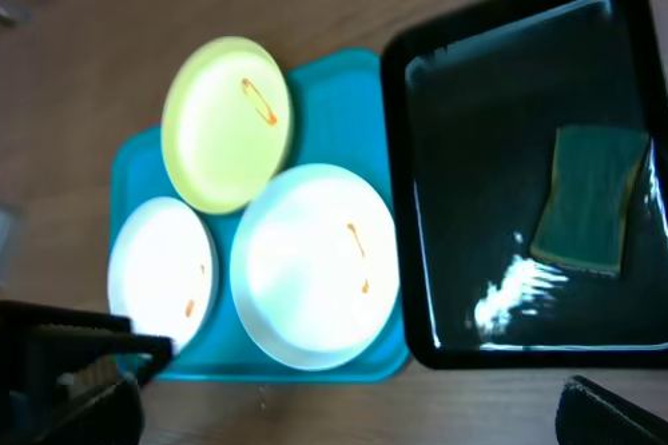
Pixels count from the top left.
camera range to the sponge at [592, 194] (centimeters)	28.9
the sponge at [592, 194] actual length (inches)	3.9
